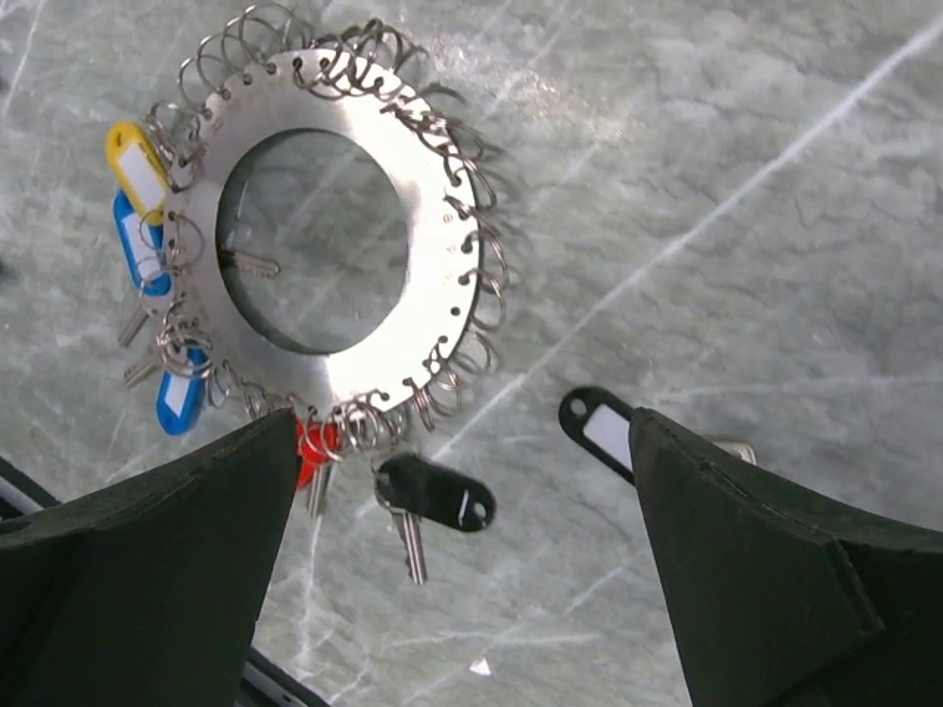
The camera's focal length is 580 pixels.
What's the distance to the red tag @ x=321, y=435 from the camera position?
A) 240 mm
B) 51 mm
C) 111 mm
A
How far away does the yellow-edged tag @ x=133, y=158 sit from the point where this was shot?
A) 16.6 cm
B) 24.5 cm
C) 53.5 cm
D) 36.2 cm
B
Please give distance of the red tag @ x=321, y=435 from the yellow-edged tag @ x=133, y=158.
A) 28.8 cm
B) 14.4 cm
B
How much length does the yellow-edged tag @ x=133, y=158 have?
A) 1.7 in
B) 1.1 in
A
